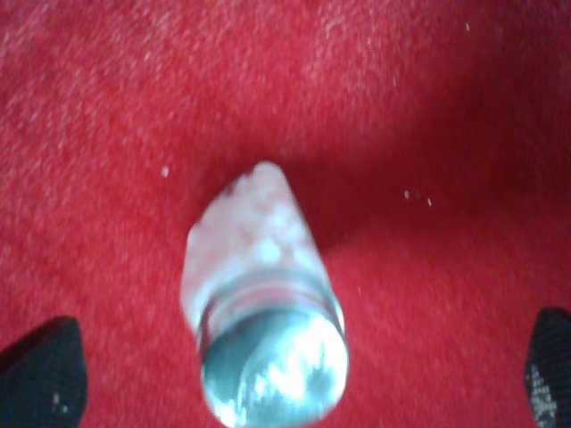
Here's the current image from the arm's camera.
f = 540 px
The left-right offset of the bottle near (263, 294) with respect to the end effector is 0.9 cm left.
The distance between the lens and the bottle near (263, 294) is 11.8 cm.
